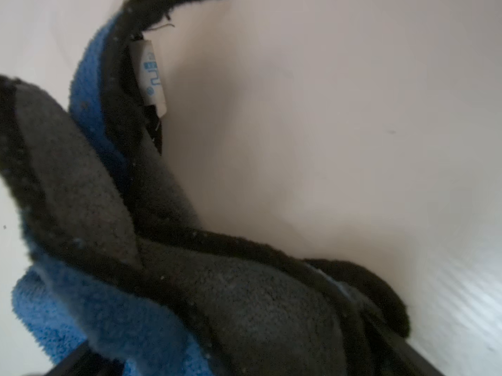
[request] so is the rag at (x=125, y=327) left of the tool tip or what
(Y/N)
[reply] Y
